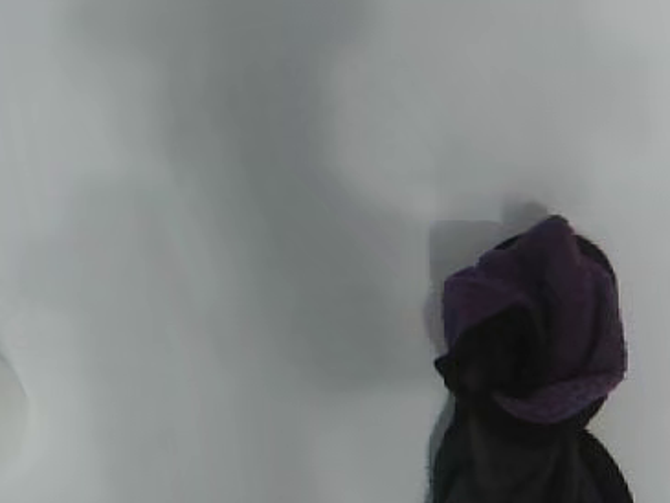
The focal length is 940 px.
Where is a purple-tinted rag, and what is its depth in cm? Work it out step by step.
Pixel: (540, 276)
Endpoints: (491, 251), (592, 402)
Apparent size = sqrt((592 - 491)^2 + (402 - 251)^2) = 182 px
Physical size: about 5.3 cm
Depth = focal length * physical size / apparent size = 940 * 5.3 / 182 = 27.4 cm
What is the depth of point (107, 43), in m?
0.329
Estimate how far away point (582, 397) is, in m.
0.256
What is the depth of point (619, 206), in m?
0.275
